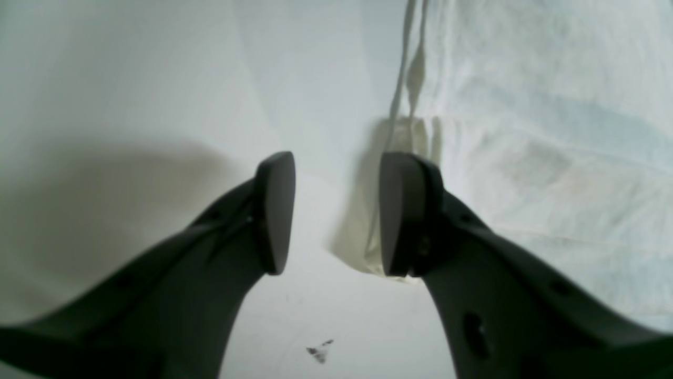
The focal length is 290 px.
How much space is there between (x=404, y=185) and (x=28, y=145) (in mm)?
252

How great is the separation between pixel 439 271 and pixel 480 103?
0.477 feet

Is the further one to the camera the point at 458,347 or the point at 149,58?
the point at 149,58

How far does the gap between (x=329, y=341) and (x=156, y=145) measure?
0.577ft

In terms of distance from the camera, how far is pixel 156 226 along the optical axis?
191mm

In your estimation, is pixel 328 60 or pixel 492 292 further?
pixel 328 60

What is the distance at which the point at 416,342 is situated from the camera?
0.645ft

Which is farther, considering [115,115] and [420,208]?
[115,115]

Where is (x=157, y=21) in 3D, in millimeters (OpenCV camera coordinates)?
(-121, -112, 185)

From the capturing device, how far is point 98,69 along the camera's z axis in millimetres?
186

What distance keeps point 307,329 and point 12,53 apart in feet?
0.894

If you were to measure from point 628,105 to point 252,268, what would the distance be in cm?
26.3

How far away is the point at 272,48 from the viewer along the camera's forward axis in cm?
18.5

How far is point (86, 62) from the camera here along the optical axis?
0.186 meters

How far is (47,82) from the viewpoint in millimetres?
186

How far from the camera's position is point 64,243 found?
0.191 metres

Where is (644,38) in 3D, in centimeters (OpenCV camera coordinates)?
(20.9, -10.6, 19.2)

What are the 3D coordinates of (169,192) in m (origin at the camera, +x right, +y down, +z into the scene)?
(-0.115, 0.000, 0.190)

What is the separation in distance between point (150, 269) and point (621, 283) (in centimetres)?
28.6

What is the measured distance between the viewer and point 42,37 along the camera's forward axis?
0.609ft

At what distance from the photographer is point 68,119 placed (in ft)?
0.614
